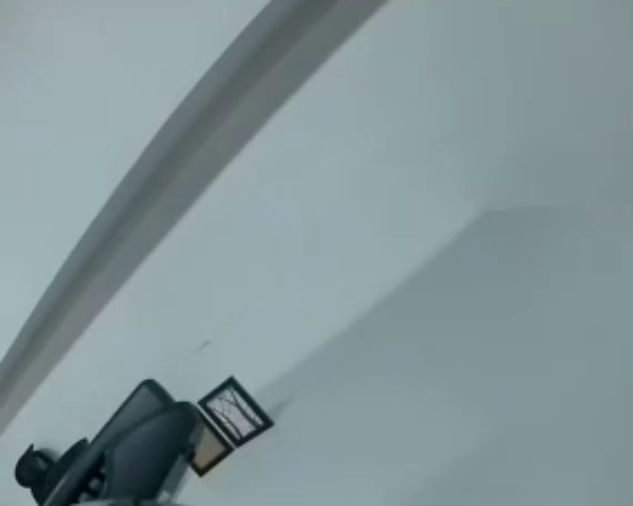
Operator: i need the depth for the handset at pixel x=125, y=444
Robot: Approximately 14.9 cm.
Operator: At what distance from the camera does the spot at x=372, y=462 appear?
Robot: 40.9 cm.
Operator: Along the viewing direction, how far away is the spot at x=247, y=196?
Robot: Maybe 93.3 cm.
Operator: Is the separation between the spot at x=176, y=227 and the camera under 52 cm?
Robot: No
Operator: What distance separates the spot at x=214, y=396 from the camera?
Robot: 66.8 cm, roughly.
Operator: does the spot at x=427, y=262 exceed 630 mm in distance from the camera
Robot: Yes
